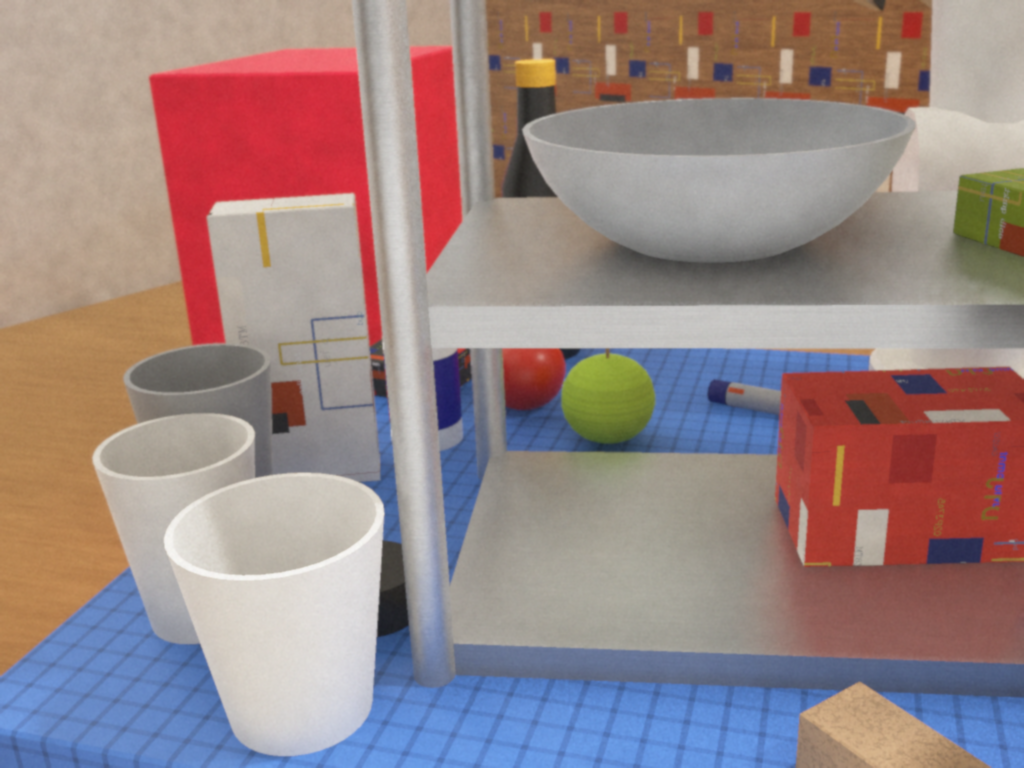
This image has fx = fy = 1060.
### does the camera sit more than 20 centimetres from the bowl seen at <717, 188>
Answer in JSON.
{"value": true}

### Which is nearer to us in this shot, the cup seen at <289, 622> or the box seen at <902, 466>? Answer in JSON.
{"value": "cup"}

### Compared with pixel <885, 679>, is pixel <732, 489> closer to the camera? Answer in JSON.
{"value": false}

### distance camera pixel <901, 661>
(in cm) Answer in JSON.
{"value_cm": 45.6}

